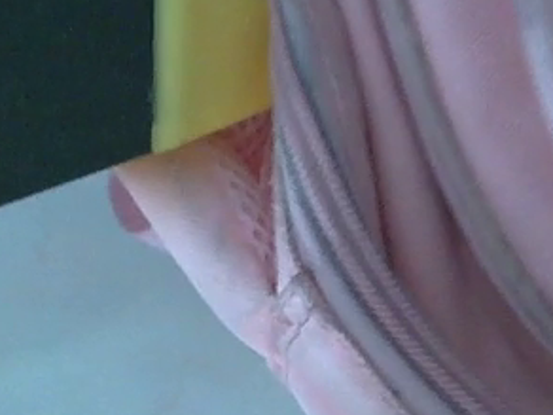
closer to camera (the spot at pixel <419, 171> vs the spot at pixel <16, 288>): The spot at pixel <419, 171>
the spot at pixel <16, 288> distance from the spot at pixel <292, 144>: 7.2 in
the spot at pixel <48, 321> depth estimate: 10.9 in
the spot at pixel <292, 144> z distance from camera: 5.6 in
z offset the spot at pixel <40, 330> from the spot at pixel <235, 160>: 5.0 in
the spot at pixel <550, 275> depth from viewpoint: 5.7 in
